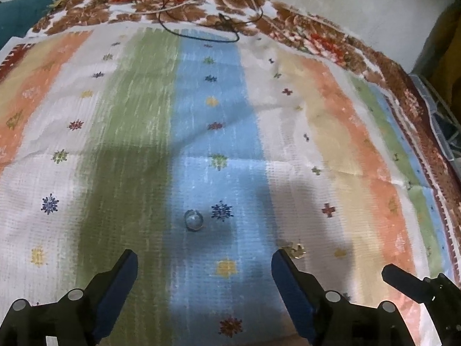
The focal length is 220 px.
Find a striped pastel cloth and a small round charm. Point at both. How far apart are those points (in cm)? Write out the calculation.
Striped pastel cloth: pixel (78, 150), depth ≈ 22.1 cm
Small round charm: pixel (193, 217), depth ≈ 21.6 cm
Offset across the image ≈ 15.8 cm
Depth offset = 22.1 - 21.6 = 0.5 cm
Straight-line distance = √(offset across the image² + depth offset²) = √(15.8² + 0.5²) = 15.8 cm
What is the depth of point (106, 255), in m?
0.181
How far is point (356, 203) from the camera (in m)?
0.260
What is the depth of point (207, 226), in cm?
21.5
